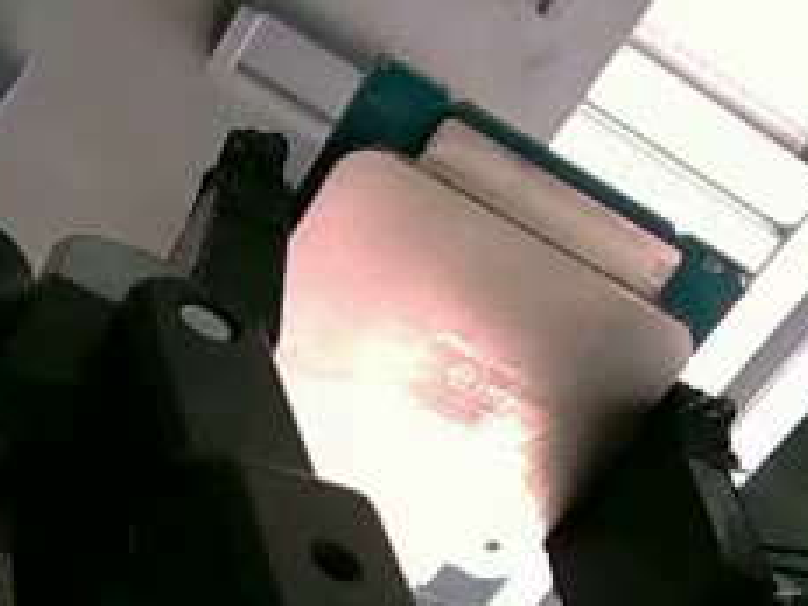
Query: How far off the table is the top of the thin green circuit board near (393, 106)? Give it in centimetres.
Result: 17.8 centimeters
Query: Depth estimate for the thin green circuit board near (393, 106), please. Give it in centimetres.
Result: 13.3 centimeters
